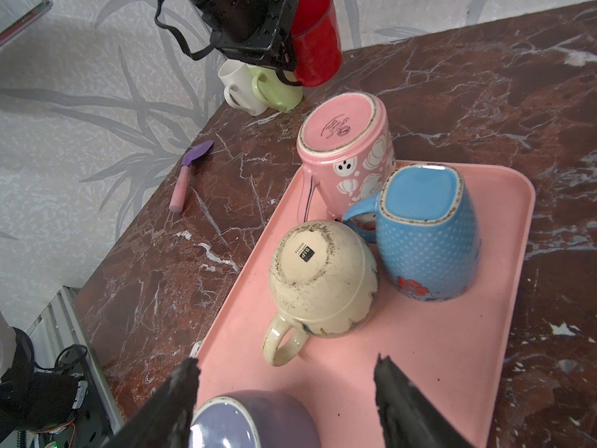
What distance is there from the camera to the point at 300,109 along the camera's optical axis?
1.647 ft

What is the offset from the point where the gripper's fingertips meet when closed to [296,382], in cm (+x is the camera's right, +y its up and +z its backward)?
(0.4, -9.7, -15.7)

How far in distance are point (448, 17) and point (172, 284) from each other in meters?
0.625

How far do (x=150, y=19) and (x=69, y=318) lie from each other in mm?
661

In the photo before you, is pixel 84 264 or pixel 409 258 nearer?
pixel 409 258

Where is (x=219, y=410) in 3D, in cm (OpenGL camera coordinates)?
(-5.8, -12.7, -18.0)

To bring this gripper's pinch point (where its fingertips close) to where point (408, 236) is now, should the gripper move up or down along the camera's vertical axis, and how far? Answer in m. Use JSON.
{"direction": "up", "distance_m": 0.043}

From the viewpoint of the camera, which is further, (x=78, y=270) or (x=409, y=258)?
(x=78, y=270)

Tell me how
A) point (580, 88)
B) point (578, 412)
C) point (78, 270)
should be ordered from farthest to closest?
point (78, 270)
point (580, 88)
point (578, 412)

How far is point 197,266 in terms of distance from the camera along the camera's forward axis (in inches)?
15.80

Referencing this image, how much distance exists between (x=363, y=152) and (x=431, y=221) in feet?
0.267

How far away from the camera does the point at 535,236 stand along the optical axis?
0.235 m

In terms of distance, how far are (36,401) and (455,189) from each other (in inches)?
20.09

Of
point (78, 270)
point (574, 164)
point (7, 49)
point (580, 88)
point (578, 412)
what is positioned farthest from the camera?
point (78, 270)

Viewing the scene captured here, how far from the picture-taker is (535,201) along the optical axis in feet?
0.819

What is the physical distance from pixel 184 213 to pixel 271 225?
0.233 metres

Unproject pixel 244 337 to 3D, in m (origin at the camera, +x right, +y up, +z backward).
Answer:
(-0.066, -0.128, -0.300)

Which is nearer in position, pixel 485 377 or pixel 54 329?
pixel 485 377

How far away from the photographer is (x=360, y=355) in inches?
9.45

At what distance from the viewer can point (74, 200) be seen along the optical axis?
21.70 inches

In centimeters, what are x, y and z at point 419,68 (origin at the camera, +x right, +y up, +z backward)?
(18.9, 22.9, -41.1)

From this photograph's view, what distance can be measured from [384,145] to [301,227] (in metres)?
0.100

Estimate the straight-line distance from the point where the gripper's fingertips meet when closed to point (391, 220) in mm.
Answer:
124

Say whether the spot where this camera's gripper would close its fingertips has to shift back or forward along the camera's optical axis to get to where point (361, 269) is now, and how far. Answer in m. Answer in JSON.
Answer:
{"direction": "forward", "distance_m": 0.111}

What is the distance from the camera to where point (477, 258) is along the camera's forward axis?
20.6 centimetres

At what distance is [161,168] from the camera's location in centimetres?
68.3

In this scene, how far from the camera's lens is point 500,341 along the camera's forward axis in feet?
0.651
